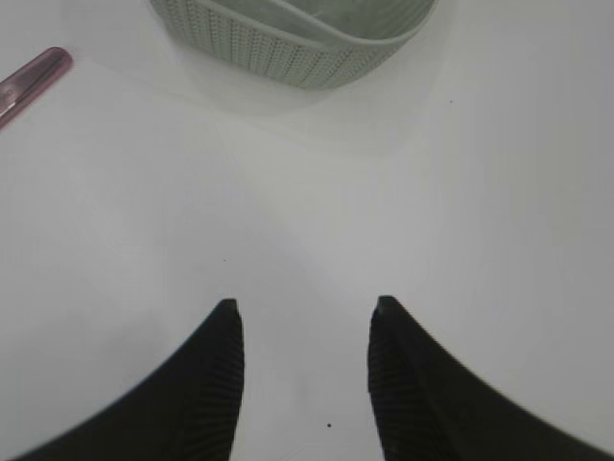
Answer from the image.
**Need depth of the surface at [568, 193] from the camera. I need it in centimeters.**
32.6 centimeters

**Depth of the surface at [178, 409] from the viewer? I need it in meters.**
0.072 meters

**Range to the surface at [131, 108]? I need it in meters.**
0.271 meters

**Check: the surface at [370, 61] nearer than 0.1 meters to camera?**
no

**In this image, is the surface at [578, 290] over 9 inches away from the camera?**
yes

